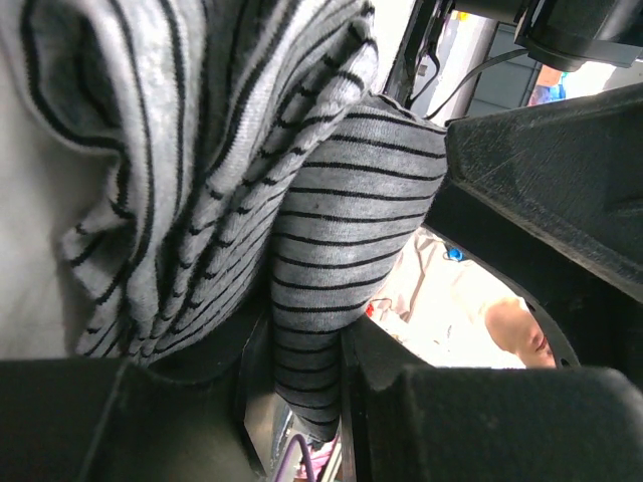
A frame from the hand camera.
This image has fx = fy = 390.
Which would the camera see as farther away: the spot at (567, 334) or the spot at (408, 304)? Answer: I'd go with the spot at (408, 304).
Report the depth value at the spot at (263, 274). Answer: 110 millimetres, roughly.
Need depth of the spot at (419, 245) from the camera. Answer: It's 1132 millimetres away.
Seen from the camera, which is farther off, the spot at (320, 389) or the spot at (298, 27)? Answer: The spot at (320, 389) is the farther one.
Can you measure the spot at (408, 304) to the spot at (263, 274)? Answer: roughly 1031 millimetres
